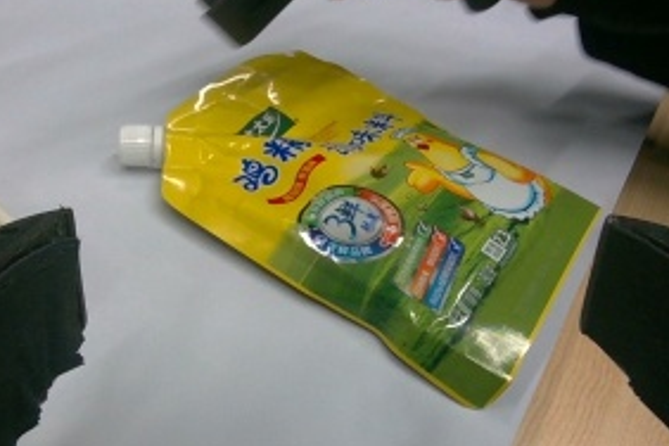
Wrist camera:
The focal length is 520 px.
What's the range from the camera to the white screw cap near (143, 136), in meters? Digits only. 0.243
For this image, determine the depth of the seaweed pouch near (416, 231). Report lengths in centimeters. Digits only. 20.4
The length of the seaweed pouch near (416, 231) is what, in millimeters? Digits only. 189
